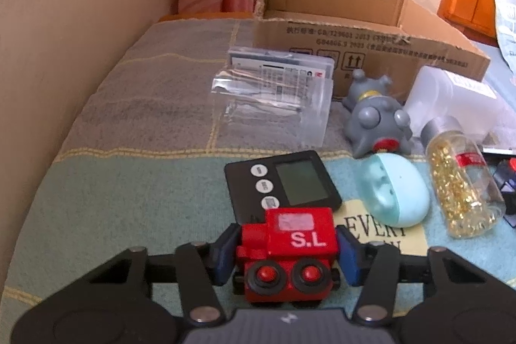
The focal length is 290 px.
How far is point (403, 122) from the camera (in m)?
0.207
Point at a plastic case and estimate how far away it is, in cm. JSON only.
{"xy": [439, 93], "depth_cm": 20.4}
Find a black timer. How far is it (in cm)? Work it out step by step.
Pixel: (295, 179)
Edges: (230, 195), (330, 178)
Size in the image = √((330 − 230)² + (195 − 178)²) = 101 px
True size ≈ 6.9 cm
Distance from the camera = focal length × true size / size in the image = 290 × 6.9 / 101 = 19.8 cm
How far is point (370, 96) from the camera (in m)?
0.215
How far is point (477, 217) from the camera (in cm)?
15.9
